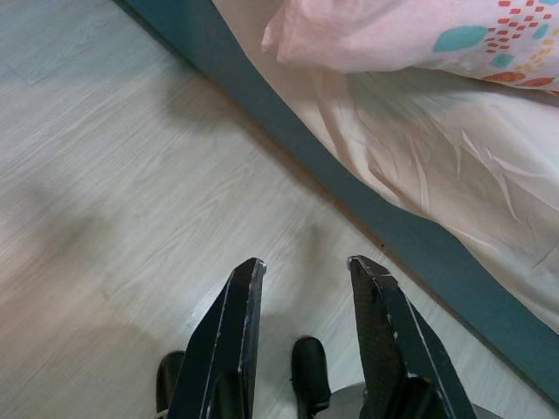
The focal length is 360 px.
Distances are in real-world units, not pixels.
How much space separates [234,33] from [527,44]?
36.3 centimetres

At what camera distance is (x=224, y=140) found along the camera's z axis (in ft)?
2.464

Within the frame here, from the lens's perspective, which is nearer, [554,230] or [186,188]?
[554,230]

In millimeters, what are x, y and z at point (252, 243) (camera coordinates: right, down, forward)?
(-53, 77, 709)

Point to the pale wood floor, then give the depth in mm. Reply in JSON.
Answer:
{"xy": [132, 175], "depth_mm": 680}

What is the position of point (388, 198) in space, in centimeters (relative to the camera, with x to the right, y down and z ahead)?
(17.7, -1.1, 57.1)

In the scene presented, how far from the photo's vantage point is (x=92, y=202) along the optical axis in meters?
0.647

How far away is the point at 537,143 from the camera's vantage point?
401 millimetres

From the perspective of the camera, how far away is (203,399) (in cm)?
6.2

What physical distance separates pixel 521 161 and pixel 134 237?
61.3 centimetres

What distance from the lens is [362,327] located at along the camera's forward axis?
98 mm

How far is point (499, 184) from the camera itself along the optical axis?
0.444 m

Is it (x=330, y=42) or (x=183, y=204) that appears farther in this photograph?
(x=183, y=204)

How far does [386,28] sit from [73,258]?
0.604 metres

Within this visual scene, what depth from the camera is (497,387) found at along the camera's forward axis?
0.824m

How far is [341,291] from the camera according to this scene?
0.744 meters

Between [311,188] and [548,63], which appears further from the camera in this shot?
[311,188]

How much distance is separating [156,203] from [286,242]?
0.881ft
